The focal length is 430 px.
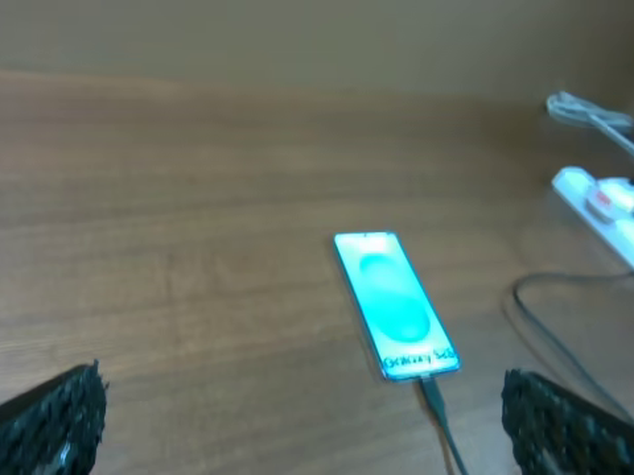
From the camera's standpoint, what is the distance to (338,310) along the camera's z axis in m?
0.357

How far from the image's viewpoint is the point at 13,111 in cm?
42.4

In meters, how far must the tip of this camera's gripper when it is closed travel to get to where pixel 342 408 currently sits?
0.221

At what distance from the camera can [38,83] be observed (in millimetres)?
466

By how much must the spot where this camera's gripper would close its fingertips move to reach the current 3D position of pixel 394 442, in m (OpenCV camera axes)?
(0.055, 0.106, 0.195)

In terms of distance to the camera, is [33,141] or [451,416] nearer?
[451,416]

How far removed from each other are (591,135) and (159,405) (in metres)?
0.845

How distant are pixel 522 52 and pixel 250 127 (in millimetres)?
492

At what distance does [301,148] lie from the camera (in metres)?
0.509

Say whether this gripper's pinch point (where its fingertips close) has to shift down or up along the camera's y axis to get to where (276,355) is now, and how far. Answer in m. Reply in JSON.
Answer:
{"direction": "down", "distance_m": 0.053}

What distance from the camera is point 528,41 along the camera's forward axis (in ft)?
2.271

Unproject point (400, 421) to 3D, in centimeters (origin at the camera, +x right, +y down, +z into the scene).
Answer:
(5.9, 13.0, 30.2)

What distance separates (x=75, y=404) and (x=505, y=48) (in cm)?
77.7

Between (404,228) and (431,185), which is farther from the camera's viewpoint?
(431,185)

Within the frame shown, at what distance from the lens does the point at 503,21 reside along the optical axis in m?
0.648

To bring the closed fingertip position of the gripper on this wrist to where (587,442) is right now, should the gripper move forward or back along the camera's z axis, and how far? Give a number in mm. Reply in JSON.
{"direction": "back", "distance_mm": 22}

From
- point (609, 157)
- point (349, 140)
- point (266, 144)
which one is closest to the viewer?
point (266, 144)

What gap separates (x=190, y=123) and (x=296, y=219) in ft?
0.592

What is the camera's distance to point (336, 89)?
0.637m

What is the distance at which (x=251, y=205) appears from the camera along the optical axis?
41.7 centimetres

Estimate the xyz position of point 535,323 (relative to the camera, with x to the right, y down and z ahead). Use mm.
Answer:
(207, 82, 406)

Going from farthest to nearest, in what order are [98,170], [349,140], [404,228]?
[349,140] > [404,228] > [98,170]

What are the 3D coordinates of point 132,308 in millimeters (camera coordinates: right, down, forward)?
(-134, 51, 309)

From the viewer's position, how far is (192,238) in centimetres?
37.0

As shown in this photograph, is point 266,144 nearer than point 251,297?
No

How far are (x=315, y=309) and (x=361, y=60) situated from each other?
41.6 cm

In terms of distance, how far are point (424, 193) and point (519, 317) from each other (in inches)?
6.96
